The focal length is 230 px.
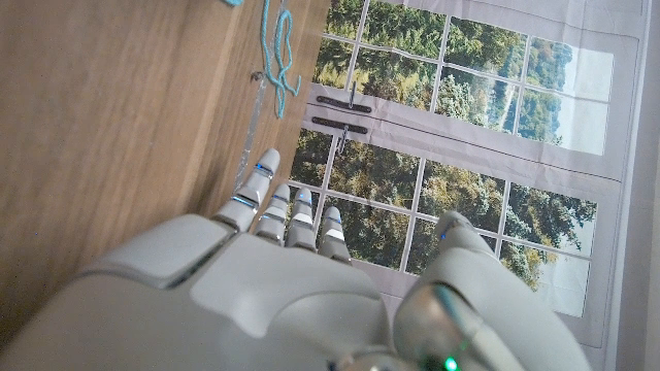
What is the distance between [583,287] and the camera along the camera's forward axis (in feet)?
1.629

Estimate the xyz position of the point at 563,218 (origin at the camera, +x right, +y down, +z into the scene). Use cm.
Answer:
(51.1, 5.3, 50.9)

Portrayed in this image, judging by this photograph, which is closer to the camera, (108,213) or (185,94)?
(108,213)

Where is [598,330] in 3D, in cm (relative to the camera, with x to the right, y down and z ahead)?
(56.5, 27.0, 48.9)

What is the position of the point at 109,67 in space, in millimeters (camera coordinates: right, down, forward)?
(-87, -45, 89)

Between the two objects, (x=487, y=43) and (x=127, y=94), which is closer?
(x=127, y=94)

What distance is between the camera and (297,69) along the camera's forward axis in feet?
1.215

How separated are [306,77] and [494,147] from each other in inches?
17.31

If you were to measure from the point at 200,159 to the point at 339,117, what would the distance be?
39.1 cm

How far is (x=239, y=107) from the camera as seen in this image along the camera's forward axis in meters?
0.204

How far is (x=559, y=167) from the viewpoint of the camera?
20.45 inches

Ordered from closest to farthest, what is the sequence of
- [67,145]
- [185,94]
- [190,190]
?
1. [67,145]
2. [185,94]
3. [190,190]

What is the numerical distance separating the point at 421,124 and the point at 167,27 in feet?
1.627

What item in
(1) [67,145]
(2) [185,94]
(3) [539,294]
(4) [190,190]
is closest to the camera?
(1) [67,145]

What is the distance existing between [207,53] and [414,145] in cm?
44.8

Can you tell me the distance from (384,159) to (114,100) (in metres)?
0.459

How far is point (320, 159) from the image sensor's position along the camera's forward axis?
50.6cm

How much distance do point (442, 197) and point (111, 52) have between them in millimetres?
531

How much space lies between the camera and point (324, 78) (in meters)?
0.525

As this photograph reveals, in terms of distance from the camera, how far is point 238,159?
0.224m

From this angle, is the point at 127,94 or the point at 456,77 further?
the point at 456,77

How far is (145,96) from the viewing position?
0.354ft

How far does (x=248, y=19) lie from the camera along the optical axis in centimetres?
18.5
